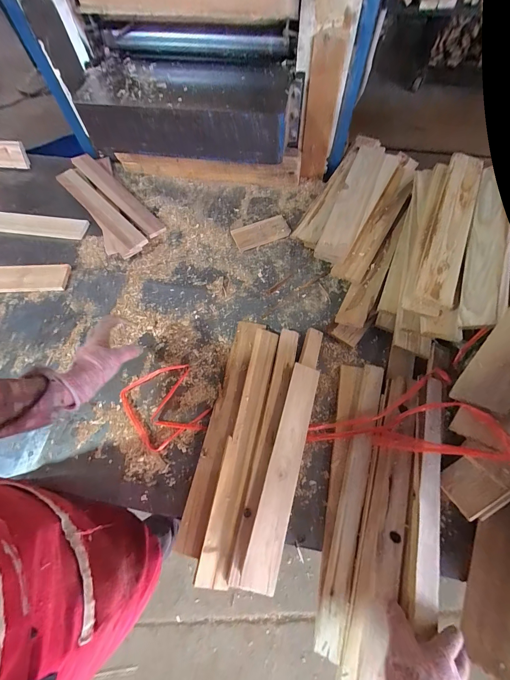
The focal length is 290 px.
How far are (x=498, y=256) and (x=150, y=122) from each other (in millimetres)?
867

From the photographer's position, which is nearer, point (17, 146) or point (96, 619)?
point (96, 619)

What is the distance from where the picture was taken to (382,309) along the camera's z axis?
26.49 inches

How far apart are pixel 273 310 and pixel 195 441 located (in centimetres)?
35.9

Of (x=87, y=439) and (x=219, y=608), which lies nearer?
(x=87, y=439)

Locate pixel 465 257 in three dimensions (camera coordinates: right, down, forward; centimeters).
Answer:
(45.9, -18.0, 62.7)

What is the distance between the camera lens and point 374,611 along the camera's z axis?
17.56 inches

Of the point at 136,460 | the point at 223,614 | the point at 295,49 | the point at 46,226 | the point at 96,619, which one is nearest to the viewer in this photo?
the point at 96,619

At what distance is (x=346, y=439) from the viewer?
0.579 metres

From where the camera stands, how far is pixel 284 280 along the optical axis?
772mm

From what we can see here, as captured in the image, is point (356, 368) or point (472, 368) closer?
point (472, 368)

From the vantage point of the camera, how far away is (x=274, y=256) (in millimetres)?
817

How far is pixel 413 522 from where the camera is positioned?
1.555 ft

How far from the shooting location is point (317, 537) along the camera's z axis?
0.525m

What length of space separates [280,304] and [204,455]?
0.395 metres

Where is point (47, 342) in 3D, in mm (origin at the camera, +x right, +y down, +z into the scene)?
(-517, 7, 715)

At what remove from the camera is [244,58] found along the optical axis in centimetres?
75.1

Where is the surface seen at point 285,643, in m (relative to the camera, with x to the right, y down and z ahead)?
(0.099, 0.997, 0.944)

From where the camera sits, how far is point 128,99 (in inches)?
27.36

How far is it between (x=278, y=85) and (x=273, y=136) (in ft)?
0.479

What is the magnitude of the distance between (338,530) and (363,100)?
255.6 centimetres

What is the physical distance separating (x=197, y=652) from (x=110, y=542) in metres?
0.751

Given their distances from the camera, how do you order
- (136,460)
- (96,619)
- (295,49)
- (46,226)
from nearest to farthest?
(96,619) → (136,460) → (295,49) → (46,226)
